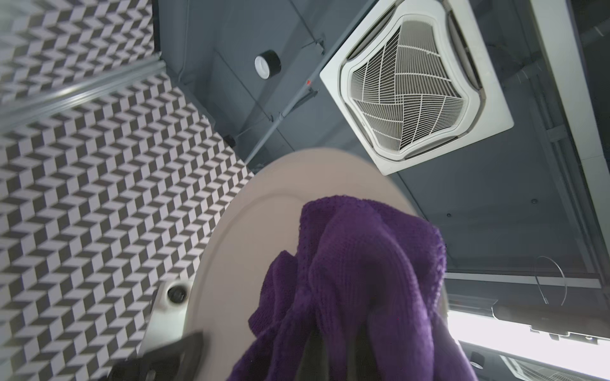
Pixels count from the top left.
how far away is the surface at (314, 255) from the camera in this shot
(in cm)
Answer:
8.3 centimeters
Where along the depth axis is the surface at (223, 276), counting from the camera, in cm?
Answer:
19.2 centimeters
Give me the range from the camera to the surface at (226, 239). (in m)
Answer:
0.194 meters
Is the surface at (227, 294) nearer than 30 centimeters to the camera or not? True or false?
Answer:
true
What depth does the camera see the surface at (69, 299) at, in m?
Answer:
0.464 meters
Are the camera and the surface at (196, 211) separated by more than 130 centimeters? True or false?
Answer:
false
